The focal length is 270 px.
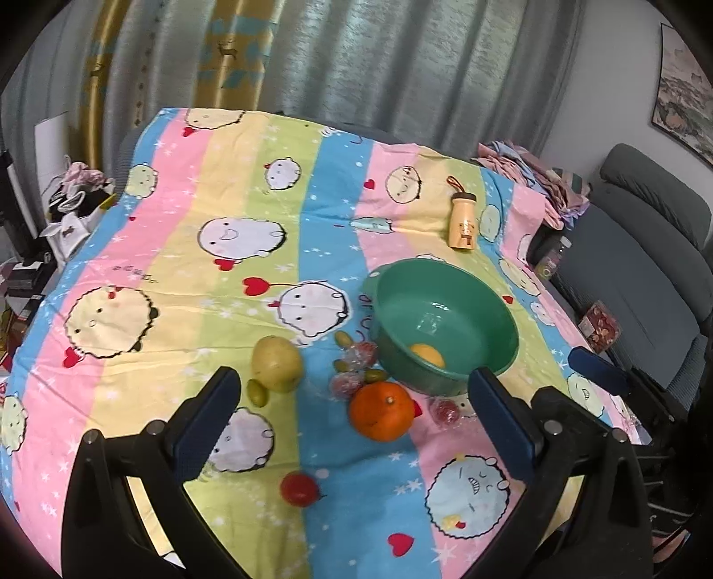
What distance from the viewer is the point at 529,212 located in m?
0.686

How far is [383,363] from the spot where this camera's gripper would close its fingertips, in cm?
19.6

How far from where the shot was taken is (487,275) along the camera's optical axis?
59.4 cm

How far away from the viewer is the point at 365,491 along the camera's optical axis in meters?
0.204

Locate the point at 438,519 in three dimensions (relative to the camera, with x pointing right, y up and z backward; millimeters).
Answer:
(79, -223, -188)

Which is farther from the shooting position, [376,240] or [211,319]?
[376,240]

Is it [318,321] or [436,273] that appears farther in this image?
[436,273]

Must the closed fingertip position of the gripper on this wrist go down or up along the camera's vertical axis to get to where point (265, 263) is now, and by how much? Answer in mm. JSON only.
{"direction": "up", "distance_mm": 79}

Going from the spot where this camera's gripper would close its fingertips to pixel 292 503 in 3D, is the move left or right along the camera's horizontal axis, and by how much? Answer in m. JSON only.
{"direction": "left", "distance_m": 0.054}

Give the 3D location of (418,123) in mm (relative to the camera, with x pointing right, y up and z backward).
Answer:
(247, 683, -946)

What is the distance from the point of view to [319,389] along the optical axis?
0.287 m

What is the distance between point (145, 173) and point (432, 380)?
26.28 inches

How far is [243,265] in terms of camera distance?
0.407 metres

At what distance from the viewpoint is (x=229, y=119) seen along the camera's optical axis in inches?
18.83

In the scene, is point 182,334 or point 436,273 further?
point 436,273

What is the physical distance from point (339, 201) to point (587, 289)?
2.533ft

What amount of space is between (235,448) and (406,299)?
1.024 ft

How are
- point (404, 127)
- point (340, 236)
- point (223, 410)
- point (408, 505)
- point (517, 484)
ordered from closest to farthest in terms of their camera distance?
point (223, 410), point (408, 505), point (517, 484), point (340, 236), point (404, 127)

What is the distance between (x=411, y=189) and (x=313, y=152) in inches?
9.57

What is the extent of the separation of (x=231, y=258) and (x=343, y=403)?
0.953ft

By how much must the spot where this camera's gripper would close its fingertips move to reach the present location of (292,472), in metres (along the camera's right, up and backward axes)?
(-0.060, -0.133, -0.076)

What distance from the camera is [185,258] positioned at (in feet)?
1.245

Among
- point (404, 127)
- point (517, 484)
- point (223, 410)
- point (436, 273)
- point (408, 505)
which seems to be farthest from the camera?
point (404, 127)

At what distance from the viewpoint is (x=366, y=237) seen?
56.7cm

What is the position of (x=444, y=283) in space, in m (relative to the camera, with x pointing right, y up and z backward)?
(0.136, 0.011, -0.416)

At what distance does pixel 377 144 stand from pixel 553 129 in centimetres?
125.3

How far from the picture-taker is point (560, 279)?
71.4 cm
